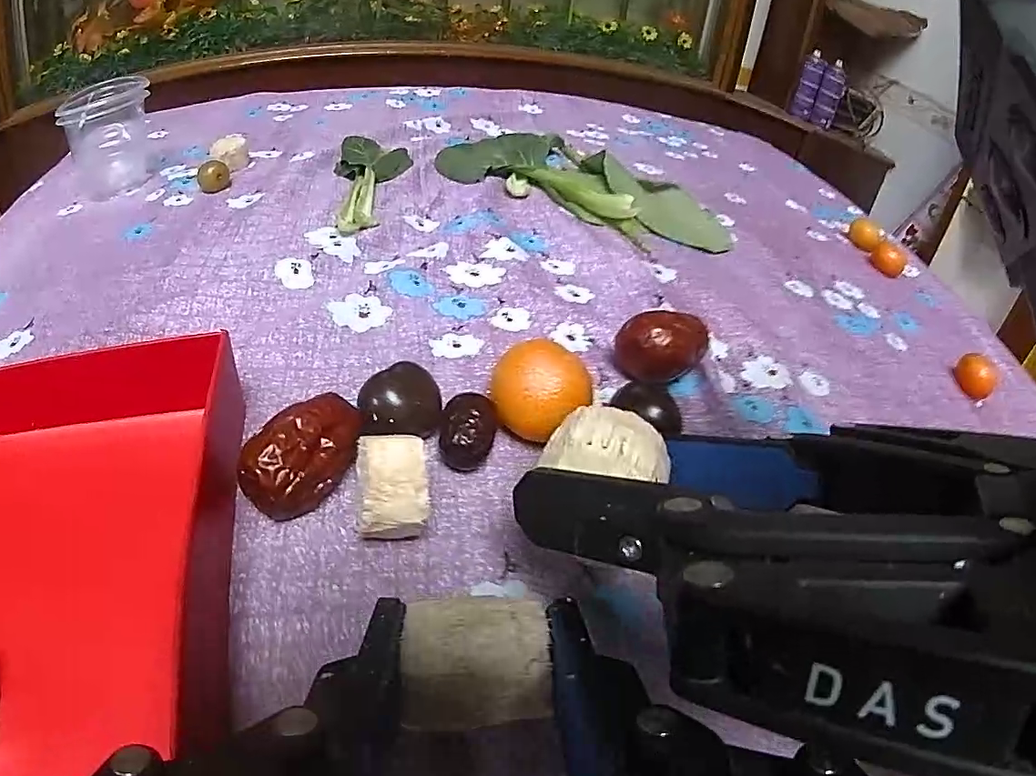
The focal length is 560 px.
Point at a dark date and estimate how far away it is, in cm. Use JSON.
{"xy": [295, 461], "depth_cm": 15.4}
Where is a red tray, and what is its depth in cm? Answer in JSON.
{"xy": [52, 507], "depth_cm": 15.1}
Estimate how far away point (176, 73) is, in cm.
83.1
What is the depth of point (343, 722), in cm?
7.9
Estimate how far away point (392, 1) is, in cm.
91.1
